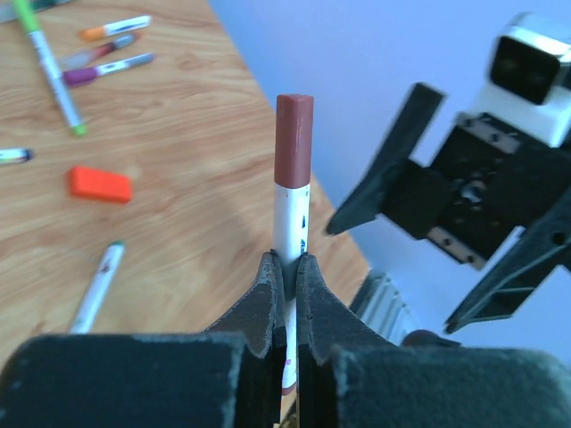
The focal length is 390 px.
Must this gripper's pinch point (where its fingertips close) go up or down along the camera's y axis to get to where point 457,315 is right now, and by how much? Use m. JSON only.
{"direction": "down", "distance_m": 0.034}

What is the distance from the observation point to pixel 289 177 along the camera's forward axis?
0.13 meters

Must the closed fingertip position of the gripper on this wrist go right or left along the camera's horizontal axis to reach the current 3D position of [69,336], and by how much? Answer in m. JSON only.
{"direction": "left", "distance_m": 0.023}

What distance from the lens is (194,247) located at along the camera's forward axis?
408 mm

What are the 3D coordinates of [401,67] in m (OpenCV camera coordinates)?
(0.191, -0.242, 0.631)

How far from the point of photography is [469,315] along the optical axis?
0.658 feet

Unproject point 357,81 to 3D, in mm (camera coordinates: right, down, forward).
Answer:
(125, -230, 666)

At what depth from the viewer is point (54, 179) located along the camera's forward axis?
1.067ft

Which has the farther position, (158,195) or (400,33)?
(400,33)

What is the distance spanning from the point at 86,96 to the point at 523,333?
74.8 centimetres

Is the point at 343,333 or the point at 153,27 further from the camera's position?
the point at 153,27

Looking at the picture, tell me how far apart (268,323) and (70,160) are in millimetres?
327

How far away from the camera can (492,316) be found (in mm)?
232

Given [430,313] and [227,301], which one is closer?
[227,301]

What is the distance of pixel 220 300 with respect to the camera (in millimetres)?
402

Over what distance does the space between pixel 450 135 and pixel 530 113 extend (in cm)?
4.9

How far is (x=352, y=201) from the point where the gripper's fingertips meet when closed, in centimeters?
10.6

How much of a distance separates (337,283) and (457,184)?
1.156 ft

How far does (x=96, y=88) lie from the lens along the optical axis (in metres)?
0.40

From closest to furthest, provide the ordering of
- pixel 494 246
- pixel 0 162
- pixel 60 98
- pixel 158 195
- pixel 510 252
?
1. pixel 510 252
2. pixel 494 246
3. pixel 0 162
4. pixel 60 98
5. pixel 158 195

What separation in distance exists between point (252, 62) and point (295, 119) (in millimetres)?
673

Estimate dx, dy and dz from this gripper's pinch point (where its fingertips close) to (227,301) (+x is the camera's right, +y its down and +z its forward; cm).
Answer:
(-6.4, 7.4, 25.9)

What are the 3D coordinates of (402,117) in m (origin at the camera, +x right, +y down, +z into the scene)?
(0.080, -0.066, 0.260)

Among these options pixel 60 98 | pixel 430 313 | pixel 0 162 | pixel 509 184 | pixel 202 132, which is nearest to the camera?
pixel 509 184

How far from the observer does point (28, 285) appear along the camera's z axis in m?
0.28

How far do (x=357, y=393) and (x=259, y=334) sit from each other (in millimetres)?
46

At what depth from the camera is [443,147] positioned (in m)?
0.27
